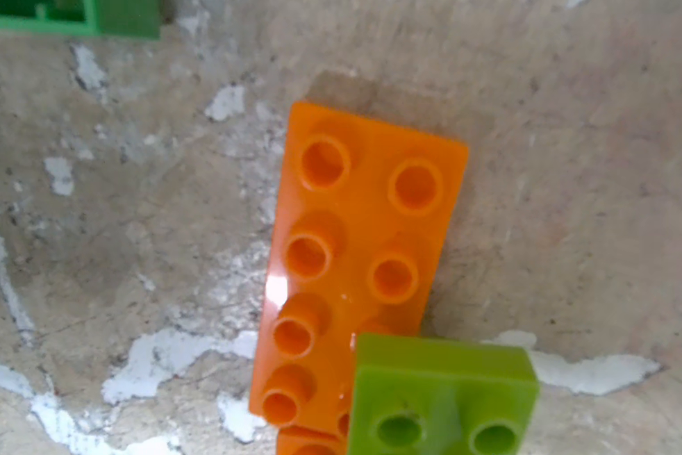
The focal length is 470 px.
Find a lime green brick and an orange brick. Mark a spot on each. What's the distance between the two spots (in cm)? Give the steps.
Lime green brick: pixel (444, 398), depth ≈ 8.1 cm
Orange brick: pixel (369, 178), depth ≈ 8.3 cm
Offset across the image ≈ 3.8 cm
Depth offset = 8.3 − 8.1 = 0.2 cm
Distance = √(offset across the image² + depth offset²) = √(3.8² + 0.2²) = 3.8 cm
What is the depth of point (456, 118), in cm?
8.8
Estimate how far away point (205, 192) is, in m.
0.097
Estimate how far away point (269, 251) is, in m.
0.091
